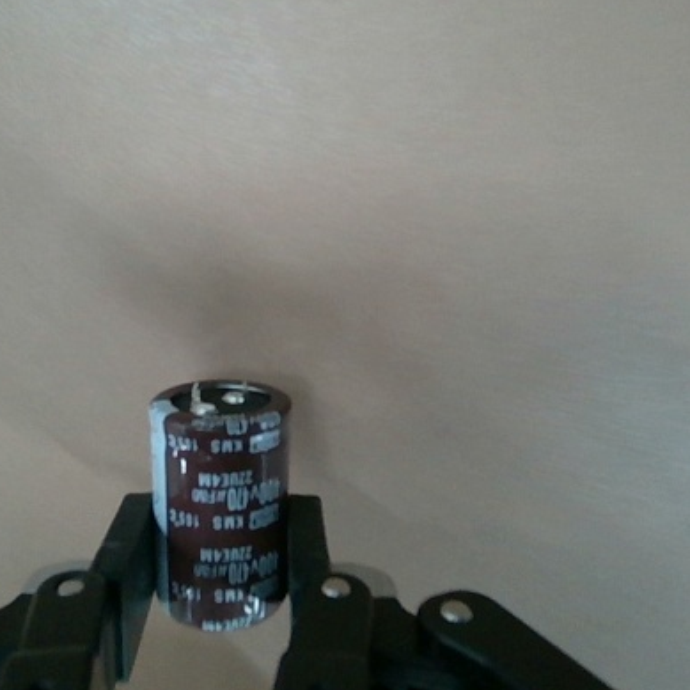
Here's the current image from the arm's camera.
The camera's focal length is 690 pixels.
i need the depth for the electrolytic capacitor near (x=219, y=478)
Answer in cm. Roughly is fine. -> The electrolytic capacitor near (x=219, y=478) is at a depth of 13 cm.
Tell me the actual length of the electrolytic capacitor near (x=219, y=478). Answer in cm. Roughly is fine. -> The physical length of the electrolytic capacitor near (x=219, y=478) comes to roughly 5 cm.
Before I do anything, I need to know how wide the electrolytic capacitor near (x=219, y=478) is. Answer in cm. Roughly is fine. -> A grasp on the electrolytic capacitor near (x=219, y=478) requires a jaw opening of about 3 cm.
